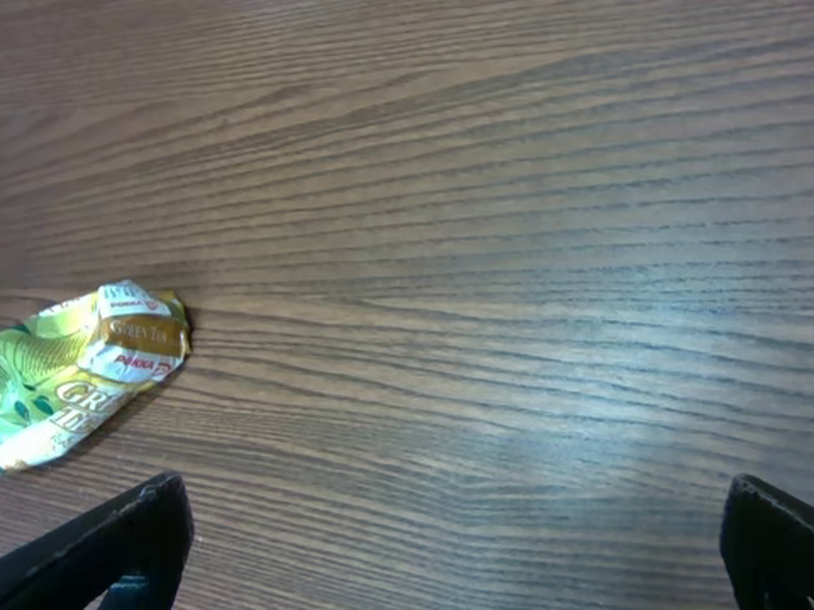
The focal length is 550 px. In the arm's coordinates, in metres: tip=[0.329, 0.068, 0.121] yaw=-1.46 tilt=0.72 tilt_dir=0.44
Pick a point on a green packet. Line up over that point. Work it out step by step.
Green packet: at (22, 392)
Where the gripper would land: (545, 467)
Gap right in the picture ≈ -0.235 m
Gap up in the picture ≈ 0.031 m
Picture right, in the arm's axes = (cos(yaw), sin(yaw)) = (cos(-1.46), sin(-1.46)) = (0.111, -0.994)
Picture up, in the arm's axes = (-sin(yaw), cos(yaw)) = (0.994, 0.111)
Move = gap right × picture right + gap up × picture up = -0.235 × (0.111, -0.994) + 0.031 × (0.994, 0.111) = (0.005, 0.237) m
Goal = tip + move = (0.329, 0.068) + (0.005, 0.237) = (0.334, 0.305) m
Length of the move = √(0.005² + 0.237²) = 0.237 m
Lined up before moving (within 0.02 m)? 0.237 ≥ 0.02, so no
